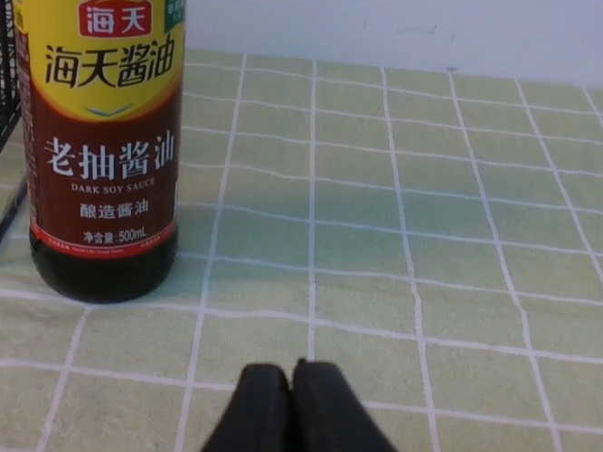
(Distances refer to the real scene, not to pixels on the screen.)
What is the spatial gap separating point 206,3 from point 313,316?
0.930 ft

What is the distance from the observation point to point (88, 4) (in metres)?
0.259

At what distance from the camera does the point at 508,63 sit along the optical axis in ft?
1.909

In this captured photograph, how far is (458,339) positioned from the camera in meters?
0.360

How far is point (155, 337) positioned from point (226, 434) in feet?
0.837

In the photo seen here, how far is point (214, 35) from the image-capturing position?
573 millimetres

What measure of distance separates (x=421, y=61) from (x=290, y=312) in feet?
0.924

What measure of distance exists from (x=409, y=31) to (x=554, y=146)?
0.130 metres

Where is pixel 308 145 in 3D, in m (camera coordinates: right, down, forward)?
(0.004, -0.048, 0.486)

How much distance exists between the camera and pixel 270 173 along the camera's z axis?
0.457 metres

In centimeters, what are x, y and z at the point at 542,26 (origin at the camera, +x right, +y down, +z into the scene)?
(16.3, -13.5, 56.4)

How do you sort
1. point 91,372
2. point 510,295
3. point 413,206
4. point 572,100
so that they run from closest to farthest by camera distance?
point 91,372 < point 510,295 < point 413,206 < point 572,100

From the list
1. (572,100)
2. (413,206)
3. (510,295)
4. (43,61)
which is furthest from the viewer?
(572,100)

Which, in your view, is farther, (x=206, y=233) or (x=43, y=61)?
(x=206, y=233)

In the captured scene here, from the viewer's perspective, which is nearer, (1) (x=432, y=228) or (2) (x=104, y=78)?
(2) (x=104, y=78)

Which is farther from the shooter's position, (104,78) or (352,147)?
(352,147)

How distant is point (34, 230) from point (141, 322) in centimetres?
5.9

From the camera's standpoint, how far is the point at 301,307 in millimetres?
367

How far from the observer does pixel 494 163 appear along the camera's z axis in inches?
19.33

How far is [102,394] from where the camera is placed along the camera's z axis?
0.315 m

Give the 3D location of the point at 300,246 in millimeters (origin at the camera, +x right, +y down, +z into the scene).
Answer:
(0, 10, 404)

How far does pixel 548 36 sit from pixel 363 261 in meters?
0.263

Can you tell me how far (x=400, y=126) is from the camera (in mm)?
516
